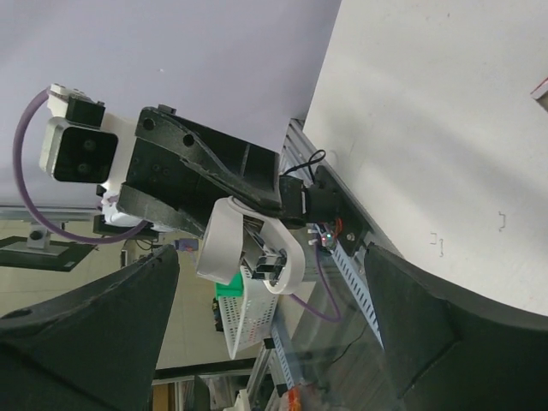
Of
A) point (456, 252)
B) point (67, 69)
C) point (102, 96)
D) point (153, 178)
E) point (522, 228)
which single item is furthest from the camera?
point (102, 96)

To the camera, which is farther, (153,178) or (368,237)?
(368,237)

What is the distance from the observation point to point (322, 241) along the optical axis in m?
0.642

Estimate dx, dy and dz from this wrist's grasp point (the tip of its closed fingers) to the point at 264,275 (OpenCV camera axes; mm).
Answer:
(-4, 15, 11)

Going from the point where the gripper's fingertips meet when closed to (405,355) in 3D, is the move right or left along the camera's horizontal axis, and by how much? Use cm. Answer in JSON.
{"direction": "right", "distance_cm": 4.2}

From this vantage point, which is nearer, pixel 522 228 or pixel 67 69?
pixel 522 228

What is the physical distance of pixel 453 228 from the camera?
0.366 m

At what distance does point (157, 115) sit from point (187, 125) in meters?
0.021

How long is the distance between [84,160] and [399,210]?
1.220 ft

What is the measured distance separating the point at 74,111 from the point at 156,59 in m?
0.512

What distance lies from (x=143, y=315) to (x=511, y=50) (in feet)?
1.260

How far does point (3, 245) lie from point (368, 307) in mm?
813

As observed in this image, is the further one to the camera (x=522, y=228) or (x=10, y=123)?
(x=10, y=123)

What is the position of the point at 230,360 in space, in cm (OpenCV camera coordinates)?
(-36.1, 123.2, 268.5)

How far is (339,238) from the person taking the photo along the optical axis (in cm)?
58.1

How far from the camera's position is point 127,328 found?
9.4cm

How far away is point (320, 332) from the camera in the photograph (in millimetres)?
647

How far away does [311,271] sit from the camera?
0.680 meters

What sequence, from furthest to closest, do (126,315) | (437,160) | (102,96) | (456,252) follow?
(102,96), (437,160), (456,252), (126,315)

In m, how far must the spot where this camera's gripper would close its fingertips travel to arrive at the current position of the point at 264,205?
0.040

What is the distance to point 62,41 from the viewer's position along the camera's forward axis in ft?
2.000

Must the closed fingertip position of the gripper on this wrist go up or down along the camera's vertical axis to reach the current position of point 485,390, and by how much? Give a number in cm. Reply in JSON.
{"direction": "down", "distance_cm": 2.0}

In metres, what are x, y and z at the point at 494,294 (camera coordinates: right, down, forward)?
(0.212, 0.083, 0.319)

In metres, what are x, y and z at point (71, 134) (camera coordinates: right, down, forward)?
(-0.139, -0.050, 0.225)

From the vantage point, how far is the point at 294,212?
524 millimetres

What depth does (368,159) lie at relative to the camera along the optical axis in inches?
20.35

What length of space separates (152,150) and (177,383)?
2.657m
